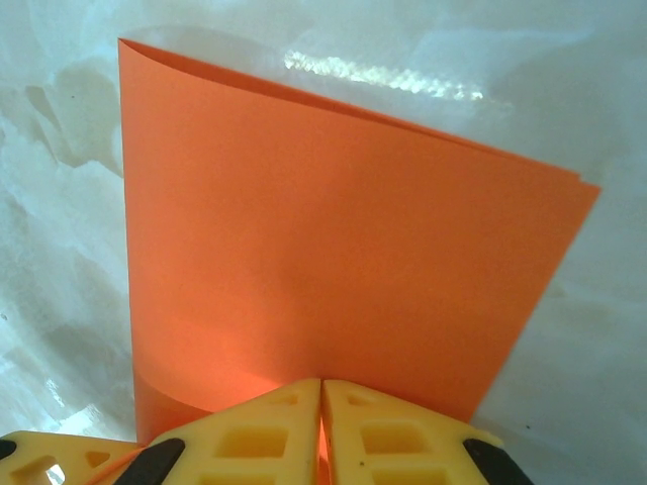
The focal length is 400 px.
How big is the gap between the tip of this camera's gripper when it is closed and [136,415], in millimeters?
90

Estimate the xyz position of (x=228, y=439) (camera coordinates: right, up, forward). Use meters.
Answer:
(-0.016, -0.033, 0.068)

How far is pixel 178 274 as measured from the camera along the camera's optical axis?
101 mm

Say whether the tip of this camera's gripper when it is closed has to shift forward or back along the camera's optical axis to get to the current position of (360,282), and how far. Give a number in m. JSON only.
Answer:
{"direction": "back", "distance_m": 0.017}

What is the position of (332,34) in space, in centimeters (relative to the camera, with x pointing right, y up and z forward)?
(0.1, 3.4, 6.4)

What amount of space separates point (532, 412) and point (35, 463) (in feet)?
0.422

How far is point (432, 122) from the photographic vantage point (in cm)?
6.1

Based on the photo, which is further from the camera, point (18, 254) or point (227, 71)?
point (18, 254)

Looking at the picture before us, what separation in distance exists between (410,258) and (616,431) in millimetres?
43

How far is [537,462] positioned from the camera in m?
0.072

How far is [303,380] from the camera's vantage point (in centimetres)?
8.7

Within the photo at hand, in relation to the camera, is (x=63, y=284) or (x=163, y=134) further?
(x=63, y=284)

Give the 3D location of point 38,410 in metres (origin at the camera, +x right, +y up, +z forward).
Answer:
(-0.143, -0.082, 0.197)

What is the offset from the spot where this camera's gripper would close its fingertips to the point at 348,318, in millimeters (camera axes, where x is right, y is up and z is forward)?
(4, 21, -12)

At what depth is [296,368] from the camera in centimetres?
9.3

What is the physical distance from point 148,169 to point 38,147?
4.8cm

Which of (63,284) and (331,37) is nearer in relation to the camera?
(331,37)

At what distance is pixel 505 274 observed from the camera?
0.064 m

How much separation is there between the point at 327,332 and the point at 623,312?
5.2cm

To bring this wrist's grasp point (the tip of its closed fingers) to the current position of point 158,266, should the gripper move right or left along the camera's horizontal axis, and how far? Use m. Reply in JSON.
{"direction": "left", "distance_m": 0.044}

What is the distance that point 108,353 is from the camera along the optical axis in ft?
0.454

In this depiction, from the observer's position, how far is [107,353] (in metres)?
0.139

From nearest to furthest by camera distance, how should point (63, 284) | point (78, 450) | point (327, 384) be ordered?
point (327, 384) < point (78, 450) < point (63, 284)

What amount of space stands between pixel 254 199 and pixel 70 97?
0.200 feet

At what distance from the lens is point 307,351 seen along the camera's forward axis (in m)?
0.089

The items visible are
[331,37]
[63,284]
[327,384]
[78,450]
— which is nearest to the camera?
[331,37]
